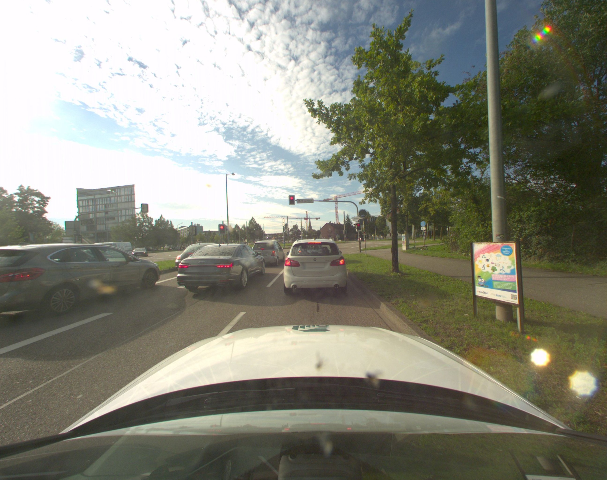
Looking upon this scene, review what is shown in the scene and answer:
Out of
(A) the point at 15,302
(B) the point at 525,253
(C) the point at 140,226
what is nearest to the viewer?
(A) the point at 15,302

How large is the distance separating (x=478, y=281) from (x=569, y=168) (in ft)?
22.8

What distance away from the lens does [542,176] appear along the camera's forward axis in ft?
25.8

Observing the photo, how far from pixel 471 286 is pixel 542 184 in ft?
27.8

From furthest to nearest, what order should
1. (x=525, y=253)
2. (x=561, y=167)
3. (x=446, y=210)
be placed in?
1. (x=446, y=210)
2. (x=525, y=253)
3. (x=561, y=167)

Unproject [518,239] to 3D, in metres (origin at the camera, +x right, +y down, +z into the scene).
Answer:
(8.35, 0.04, 9.00)

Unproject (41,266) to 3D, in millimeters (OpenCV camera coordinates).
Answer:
(-5607, 576, 4775)

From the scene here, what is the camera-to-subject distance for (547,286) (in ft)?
17.8

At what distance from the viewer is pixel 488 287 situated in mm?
3535

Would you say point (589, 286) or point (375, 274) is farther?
point (375, 274)

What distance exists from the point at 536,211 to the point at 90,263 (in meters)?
14.0

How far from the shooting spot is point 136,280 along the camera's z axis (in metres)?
7.10

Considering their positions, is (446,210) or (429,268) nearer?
(429,268)

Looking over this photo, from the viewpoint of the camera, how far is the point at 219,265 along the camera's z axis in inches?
256

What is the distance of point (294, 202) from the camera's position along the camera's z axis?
23.3 metres

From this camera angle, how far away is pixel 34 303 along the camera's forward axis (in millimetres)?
4537

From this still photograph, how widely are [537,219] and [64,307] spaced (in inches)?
551

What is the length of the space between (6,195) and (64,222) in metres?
47.9

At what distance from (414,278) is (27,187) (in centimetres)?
7706

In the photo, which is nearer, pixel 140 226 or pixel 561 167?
pixel 561 167

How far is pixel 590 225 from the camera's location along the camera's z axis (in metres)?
6.68

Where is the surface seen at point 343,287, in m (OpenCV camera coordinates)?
(0.95, 1.27, 6.00)

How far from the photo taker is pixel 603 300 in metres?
4.17
